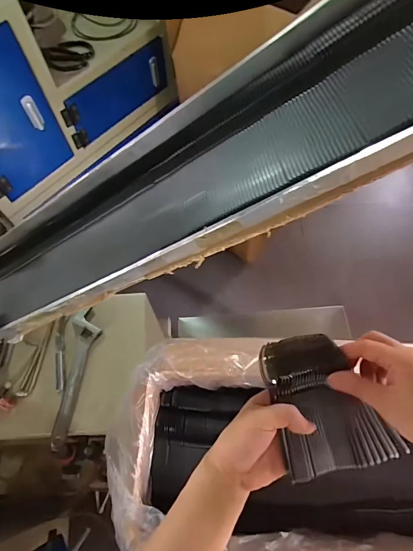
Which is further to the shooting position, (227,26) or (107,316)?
(227,26)

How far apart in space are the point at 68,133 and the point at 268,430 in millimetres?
940

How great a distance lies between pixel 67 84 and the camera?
2.914ft

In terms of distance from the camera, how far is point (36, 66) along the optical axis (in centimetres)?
79.1

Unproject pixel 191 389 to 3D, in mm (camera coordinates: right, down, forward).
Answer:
(-28, 220, 673)

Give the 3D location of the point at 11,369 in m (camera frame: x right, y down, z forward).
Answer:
(-0.428, 0.206, 0.765)

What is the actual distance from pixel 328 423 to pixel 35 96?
36.15 inches

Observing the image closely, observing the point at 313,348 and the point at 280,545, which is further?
the point at 280,545

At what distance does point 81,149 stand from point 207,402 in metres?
0.799

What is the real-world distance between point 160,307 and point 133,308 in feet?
2.063

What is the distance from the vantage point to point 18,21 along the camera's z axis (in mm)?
705

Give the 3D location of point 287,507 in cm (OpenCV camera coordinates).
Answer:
(14.7, 41.9, 63.0)

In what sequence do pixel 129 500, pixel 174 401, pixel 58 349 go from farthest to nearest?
pixel 58 349
pixel 174 401
pixel 129 500

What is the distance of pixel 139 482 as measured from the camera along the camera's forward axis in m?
0.492

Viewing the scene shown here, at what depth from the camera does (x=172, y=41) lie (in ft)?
3.085

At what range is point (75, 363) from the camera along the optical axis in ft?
2.493

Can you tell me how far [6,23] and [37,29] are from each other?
0.305m

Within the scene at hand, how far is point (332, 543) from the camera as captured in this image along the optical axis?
51.3 cm

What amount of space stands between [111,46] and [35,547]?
134.2 centimetres

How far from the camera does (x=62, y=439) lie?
2.277ft

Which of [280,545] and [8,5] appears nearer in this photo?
[280,545]

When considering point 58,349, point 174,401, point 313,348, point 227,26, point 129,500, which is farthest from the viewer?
point 227,26

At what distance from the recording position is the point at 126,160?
1.305 ft
